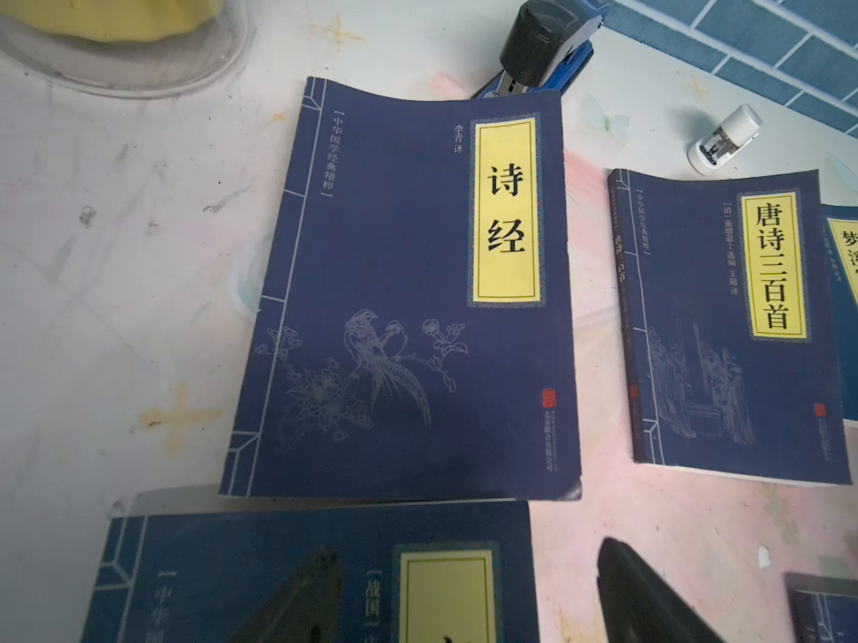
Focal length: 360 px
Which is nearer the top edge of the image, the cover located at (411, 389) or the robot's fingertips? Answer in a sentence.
The cover located at (411, 389) is nearer the top of the image than the robot's fingertips.
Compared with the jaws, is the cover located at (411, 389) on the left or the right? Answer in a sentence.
Compared with the jaws, the cover located at (411, 389) is off to the left.
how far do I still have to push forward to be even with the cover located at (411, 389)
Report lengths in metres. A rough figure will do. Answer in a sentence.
Looking down the gripper's axis, the fingertips are behind the cover located at (411, 389) by 0.06 m.
